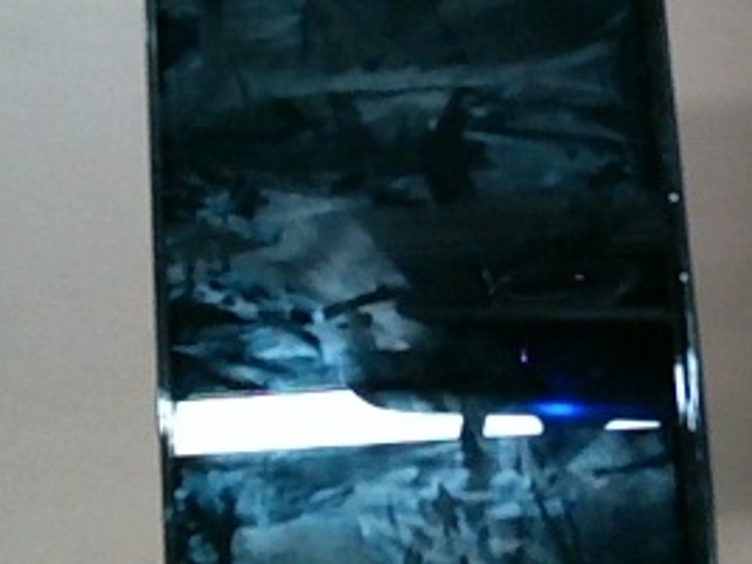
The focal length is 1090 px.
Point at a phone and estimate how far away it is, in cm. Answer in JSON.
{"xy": [444, 531], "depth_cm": 14.0}
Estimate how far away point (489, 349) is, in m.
0.143
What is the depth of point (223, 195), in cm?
14.9
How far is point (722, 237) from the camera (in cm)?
44.0
